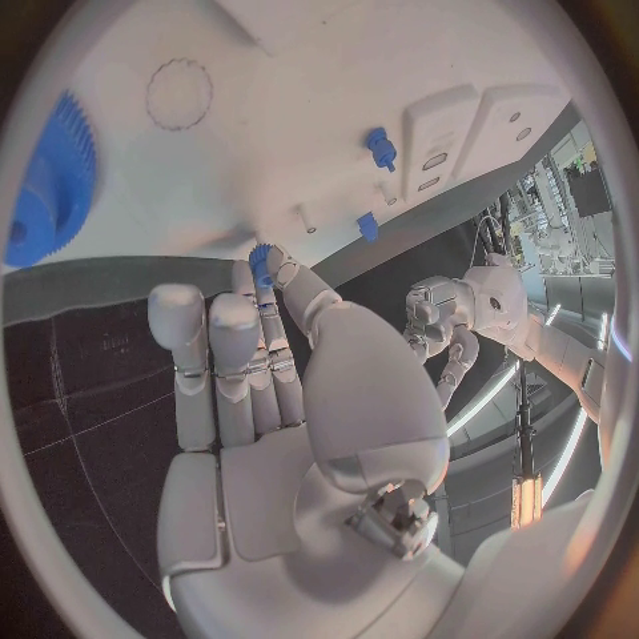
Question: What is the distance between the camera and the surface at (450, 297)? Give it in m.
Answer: 0.188 m

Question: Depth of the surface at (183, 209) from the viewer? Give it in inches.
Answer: 3.0 in

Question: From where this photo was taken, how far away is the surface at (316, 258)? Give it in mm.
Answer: 278 mm

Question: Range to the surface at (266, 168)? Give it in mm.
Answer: 82 mm

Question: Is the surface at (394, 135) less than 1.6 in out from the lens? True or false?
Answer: False

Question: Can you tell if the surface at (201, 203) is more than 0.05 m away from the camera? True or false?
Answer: True

